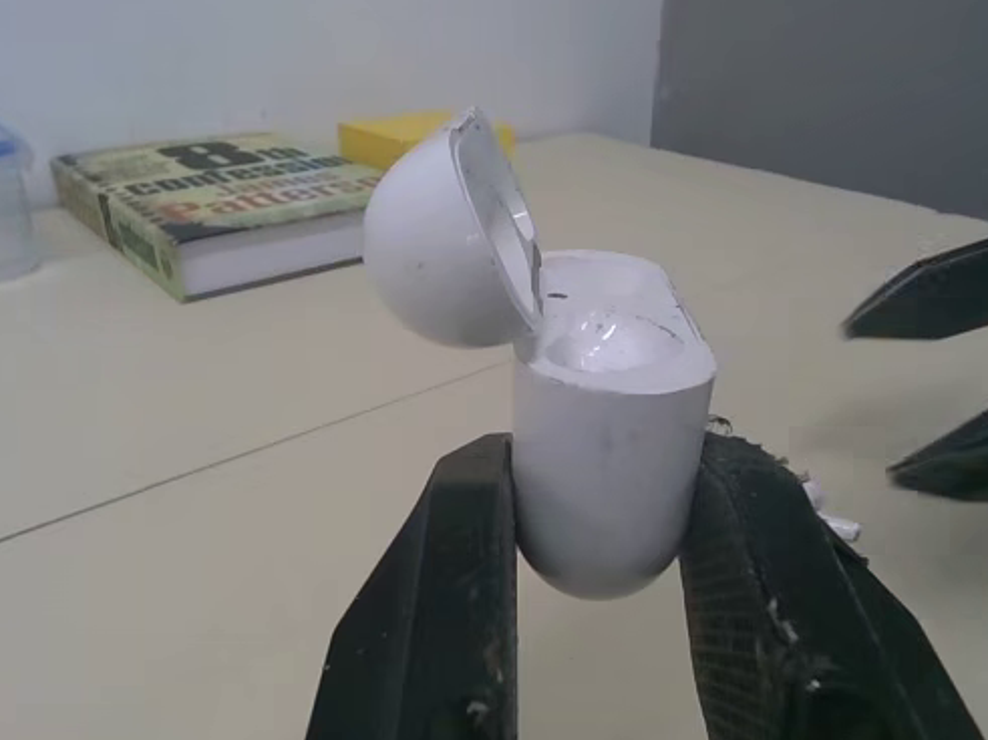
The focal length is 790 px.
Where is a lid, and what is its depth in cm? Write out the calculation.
Location: (453, 254)
Edge pixels: (408, 151), (496, 345)
Apparent span = sqrt((496 - 408)^2 + (345 - 151)^2) = 213 px
Physical span ≈ 2.1 cm
Distance from the camera = focal length * physical span / apparent span = 790 * 2.1 / 213 = 7.8 cm
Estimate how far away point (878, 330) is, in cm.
24.5
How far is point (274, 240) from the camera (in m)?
0.45
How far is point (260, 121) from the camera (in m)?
0.65
